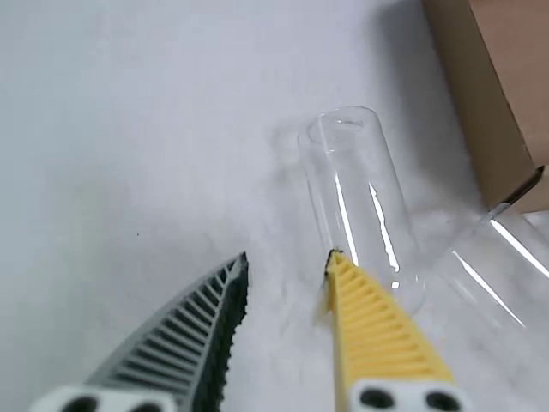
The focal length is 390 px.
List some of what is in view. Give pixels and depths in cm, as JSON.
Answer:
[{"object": "box", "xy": [497, 87], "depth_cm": 16.1}]

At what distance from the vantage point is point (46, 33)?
0.290 meters

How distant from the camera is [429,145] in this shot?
8.24 inches

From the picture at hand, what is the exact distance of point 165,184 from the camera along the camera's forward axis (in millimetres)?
224

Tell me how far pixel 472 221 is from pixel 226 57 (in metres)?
0.178

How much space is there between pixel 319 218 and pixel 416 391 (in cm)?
12.8

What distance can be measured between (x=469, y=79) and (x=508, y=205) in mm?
63

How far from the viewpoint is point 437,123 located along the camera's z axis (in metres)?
0.214

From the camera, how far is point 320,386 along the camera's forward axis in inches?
6.82

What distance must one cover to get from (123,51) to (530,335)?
0.290 metres

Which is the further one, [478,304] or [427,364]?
[478,304]

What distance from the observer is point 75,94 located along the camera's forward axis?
10.29 inches

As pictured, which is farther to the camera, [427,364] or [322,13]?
[322,13]

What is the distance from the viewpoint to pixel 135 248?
0.212m

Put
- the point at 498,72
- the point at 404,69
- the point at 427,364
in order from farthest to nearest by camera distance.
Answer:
the point at 404,69 → the point at 498,72 → the point at 427,364

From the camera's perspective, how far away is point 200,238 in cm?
20.8

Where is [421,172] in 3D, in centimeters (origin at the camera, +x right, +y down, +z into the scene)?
(7.7, -1.8, 20.4)

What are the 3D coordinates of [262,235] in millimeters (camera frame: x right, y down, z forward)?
(-7, 15, 204)
